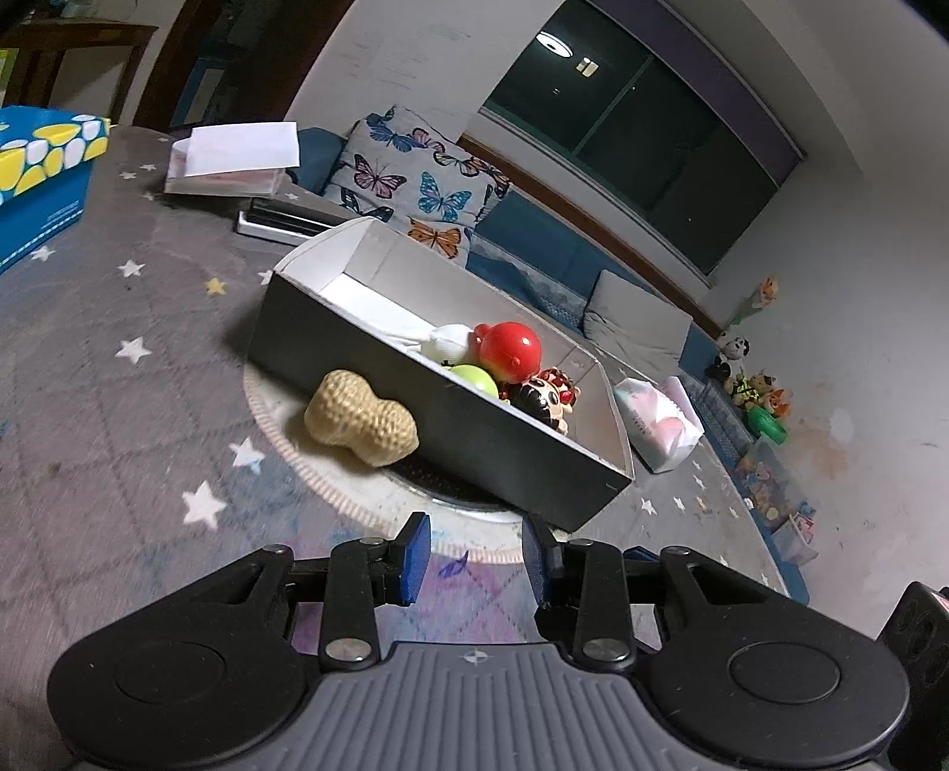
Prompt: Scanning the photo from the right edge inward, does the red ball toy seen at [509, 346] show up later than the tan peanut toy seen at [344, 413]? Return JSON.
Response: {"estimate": "no"}

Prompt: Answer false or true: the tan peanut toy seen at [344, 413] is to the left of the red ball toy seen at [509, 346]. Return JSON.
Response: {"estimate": "true"}

